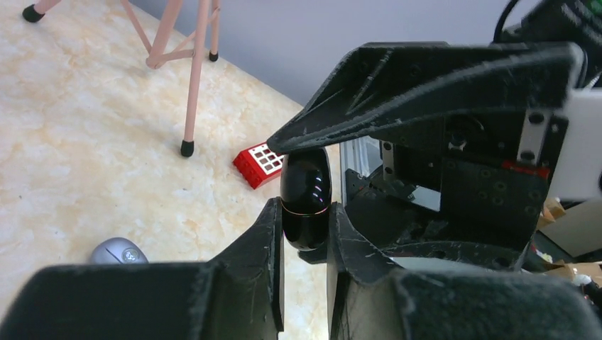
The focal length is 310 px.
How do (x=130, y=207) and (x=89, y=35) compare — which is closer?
(x=130, y=207)

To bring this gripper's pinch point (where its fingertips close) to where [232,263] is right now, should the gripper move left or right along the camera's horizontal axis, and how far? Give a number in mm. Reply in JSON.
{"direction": "left", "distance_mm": 18}

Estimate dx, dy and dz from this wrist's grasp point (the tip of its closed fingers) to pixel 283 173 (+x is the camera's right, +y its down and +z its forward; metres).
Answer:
(-0.010, -0.018, -0.015)

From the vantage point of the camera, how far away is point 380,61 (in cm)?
15.6

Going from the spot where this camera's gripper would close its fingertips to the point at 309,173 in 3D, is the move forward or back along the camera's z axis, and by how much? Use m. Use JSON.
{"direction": "back", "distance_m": 0.019}

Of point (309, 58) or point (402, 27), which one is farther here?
point (309, 58)

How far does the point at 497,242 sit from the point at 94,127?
49.0cm

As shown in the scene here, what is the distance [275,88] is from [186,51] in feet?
1.33

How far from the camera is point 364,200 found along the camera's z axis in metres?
0.21

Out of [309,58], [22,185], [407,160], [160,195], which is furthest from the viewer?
[309,58]

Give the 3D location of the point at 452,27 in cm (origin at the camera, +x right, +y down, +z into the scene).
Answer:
(33.2, -32.3, 68.9)

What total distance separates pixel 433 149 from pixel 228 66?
0.62 meters

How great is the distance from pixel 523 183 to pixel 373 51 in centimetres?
10.0

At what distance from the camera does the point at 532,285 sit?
33mm

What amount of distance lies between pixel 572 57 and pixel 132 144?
0.49m

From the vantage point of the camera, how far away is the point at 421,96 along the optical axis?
12.8cm

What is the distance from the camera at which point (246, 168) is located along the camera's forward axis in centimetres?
52.8

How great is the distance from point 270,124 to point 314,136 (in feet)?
1.79

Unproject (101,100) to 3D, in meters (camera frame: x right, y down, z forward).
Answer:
(-0.309, -0.104, 0.457)

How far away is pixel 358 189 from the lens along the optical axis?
69.4 centimetres

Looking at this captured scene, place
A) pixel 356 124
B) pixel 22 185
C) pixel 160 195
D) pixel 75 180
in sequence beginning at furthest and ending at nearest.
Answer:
pixel 160 195, pixel 75 180, pixel 22 185, pixel 356 124

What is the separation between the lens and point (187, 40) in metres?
0.59

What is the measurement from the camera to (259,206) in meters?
0.52

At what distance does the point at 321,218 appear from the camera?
0.13m

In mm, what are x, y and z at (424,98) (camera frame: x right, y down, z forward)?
(49, -30, 128)

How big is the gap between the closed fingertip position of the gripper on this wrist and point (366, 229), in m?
0.06
